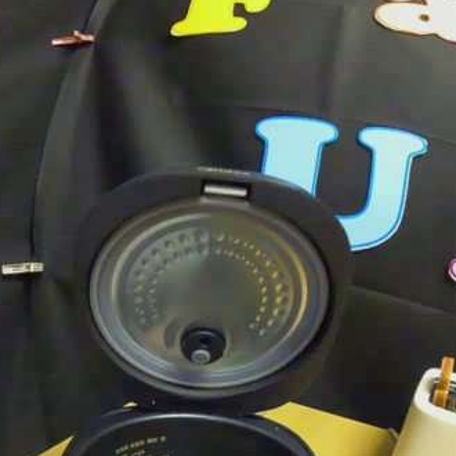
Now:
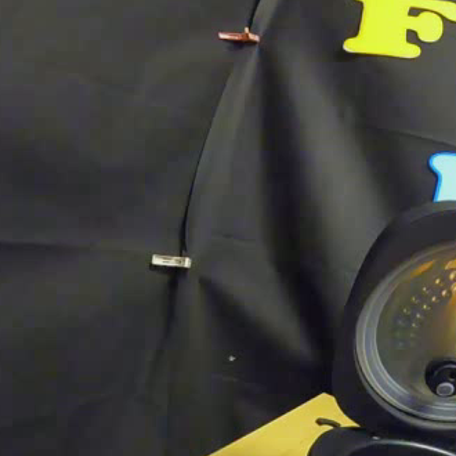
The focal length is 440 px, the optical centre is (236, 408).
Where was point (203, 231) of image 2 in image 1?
[50, 233]
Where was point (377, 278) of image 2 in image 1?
[94, 256]
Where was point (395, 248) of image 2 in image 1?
[100, 223]
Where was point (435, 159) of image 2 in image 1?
[262, 125]
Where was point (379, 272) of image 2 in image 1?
[94, 250]
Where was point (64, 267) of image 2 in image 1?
out of view
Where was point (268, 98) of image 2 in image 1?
[102, 94]
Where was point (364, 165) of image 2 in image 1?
[192, 143]
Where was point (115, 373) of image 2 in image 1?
out of view
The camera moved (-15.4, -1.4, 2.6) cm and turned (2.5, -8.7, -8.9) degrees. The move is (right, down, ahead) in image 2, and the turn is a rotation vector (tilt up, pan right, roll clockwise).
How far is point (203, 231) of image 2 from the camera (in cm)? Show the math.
Match in image 1: (50, 233)
Lens distortion: too large to triangulate
Estimated depth ≈ 98.5 cm
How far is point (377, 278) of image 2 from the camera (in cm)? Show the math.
Match in image 1: (94, 256)
Lens distortion: too large to triangulate
Estimated depth ≈ 31.3 cm
